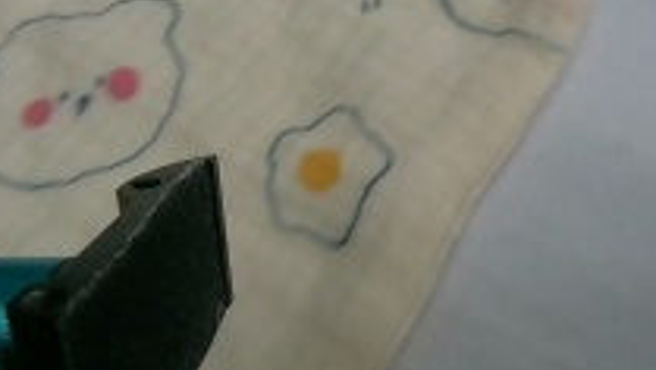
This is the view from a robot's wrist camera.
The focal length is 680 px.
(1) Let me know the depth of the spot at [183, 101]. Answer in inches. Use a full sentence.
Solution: The distance between the lens and the spot at [183, 101] is 6.3 in.
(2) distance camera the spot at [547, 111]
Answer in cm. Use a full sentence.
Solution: In this image, the depth of the spot at [547, 111] is roughly 13.8 cm.
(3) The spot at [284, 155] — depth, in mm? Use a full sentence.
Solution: Measured from the camera, the spot at [284, 155] is 148 mm away.
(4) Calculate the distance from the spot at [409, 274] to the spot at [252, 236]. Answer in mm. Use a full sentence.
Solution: The spot at [409, 274] and the spot at [252, 236] sit about 33 mm from each other.
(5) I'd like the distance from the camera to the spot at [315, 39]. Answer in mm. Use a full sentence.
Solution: The camera is separated from the spot at [315, 39] by 160 mm.
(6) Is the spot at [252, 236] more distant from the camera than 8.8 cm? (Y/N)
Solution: Y
